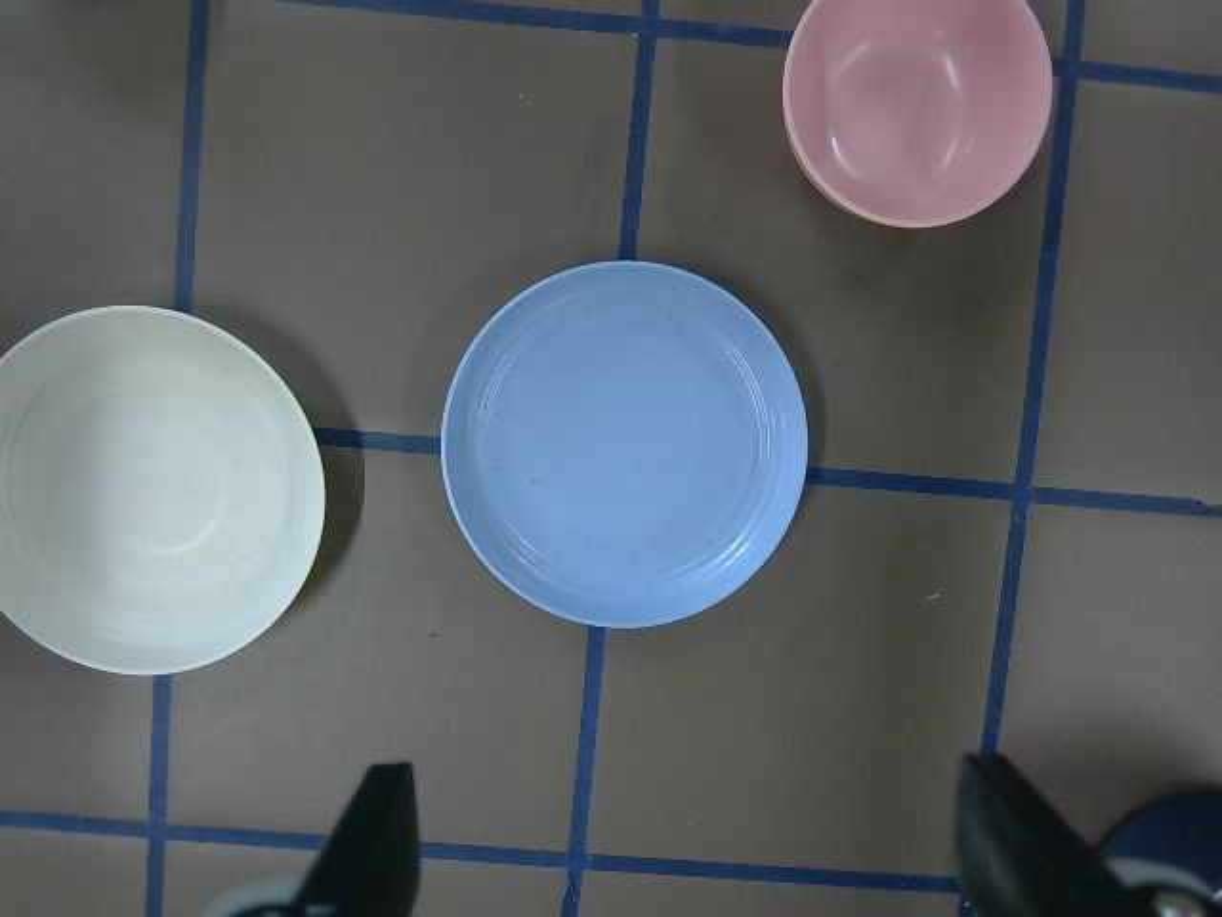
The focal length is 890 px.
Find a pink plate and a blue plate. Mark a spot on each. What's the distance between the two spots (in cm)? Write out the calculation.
Pink plate: at (919, 100), depth: about 48.7 cm
Blue plate: at (625, 421), depth: about 50.4 cm
Offset in the image plane: about 23.8 cm
Depth offset = 50.4 - 48.7 = 1.7 cm
Straight-line distance = sqrt(offset in the image plane^2 + depth offset^2) = sqrt(23.8^2 + 1.7^2) = 23.9 cm
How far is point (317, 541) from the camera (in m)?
0.487
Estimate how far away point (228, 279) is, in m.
0.497
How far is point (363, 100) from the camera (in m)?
0.491
